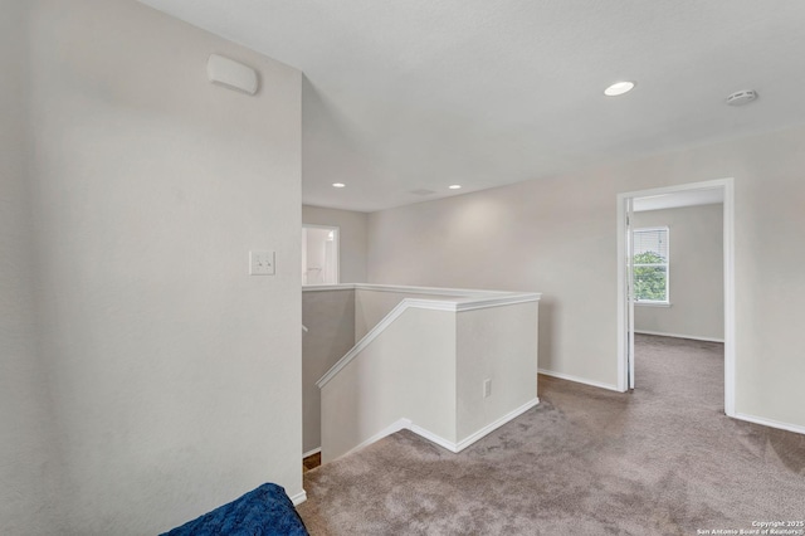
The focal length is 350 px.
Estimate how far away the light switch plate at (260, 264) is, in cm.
169.5
